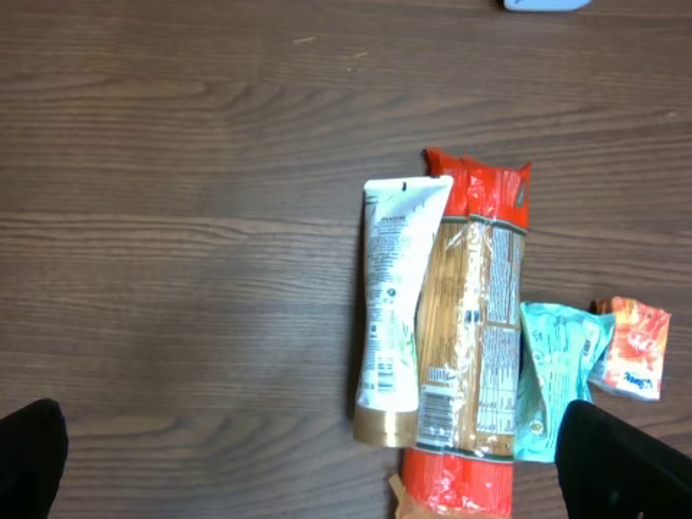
checking depth order, the spot at (561, 169) or the spot at (251, 401) nearer the camera?
The spot at (251, 401)
Would you say the spot at (509, 88) or the spot at (330, 414) is farther from the camera?
The spot at (509, 88)
What's the depth of the spot at (665, 493) in this frame?
66 mm
Find the distance between the spot at (178, 417) and the camera.
359 mm
Depth reading at the spot at (565, 307)?
404 mm
